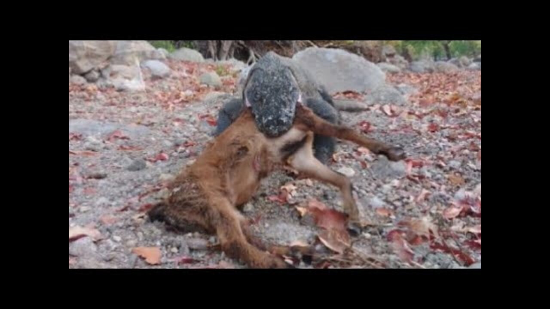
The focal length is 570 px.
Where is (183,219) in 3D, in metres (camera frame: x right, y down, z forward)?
(-0.38, 0.27, 2.36)

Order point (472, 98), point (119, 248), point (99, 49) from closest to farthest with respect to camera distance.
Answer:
point (119, 248), point (472, 98), point (99, 49)

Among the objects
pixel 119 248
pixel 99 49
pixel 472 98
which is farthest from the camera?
pixel 99 49

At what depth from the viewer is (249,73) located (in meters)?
2.93

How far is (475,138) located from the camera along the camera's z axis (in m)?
3.11

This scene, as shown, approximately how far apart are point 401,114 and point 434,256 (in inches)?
69.6

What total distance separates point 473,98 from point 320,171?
1656 millimetres

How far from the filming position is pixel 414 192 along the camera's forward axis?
2607 mm

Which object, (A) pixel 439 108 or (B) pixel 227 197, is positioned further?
(A) pixel 439 108

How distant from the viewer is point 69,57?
509cm

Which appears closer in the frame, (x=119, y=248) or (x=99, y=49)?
(x=119, y=248)

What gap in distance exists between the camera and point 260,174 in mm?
2561

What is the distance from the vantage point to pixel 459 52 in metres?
4.22

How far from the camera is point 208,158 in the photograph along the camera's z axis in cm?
252

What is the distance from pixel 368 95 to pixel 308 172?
1925mm

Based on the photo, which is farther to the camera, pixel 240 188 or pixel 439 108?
pixel 439 108

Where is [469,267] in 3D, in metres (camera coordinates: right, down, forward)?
(0.71, 0.41, 2.07)

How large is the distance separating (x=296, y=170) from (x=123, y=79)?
122 inches

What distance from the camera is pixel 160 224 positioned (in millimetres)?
2404

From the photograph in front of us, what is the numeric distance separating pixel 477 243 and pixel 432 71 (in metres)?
3.75

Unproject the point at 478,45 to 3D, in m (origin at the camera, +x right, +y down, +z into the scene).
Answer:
(1.11, -0.60, 3.09)

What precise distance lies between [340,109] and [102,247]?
218 cm

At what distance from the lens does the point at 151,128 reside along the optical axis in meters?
3.72
